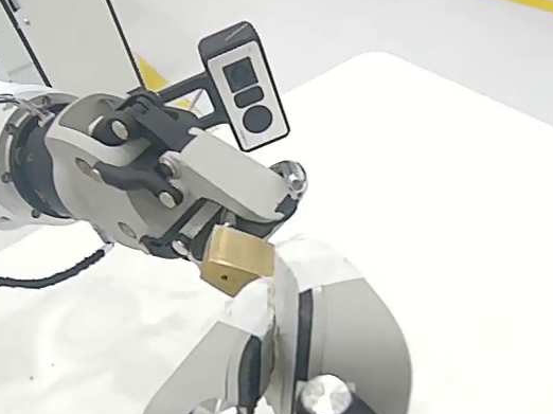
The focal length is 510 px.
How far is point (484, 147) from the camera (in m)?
0.48
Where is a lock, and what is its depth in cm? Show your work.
Location: (234, 261)
Endpoints: (227, 295), (249, 234)
Apparent span = √((249 − 227)² + (295 − 234)²) = 65 px
Real span ≈ 2.4 cm
Depth = focal length × real span ÷ apparent span = 510 × 2.4 ÷ 65 = 18.8 cm
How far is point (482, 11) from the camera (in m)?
2.33
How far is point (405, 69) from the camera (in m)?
0.61
